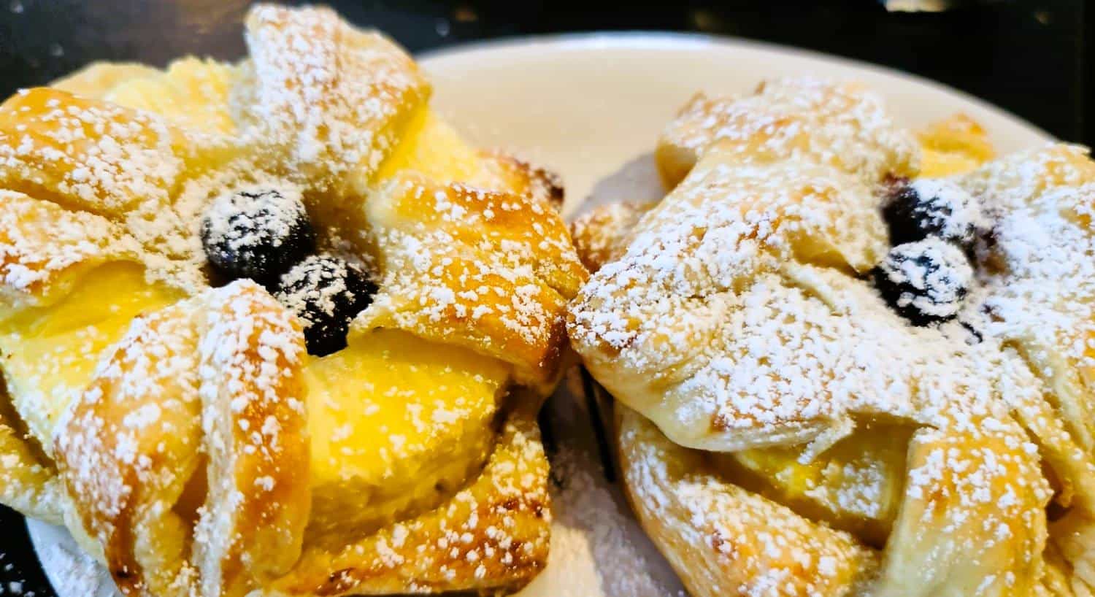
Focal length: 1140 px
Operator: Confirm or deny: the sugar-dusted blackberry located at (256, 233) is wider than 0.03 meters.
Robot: No
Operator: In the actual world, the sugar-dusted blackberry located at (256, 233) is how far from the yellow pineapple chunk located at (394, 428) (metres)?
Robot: I'd say 0.035 meters.
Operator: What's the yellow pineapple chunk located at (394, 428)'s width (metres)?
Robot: Roughly 0.034 meters.
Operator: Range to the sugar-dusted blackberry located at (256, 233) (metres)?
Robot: The camera is 0.163 meters from the sugar-dusted blackberry located at (256, 233).
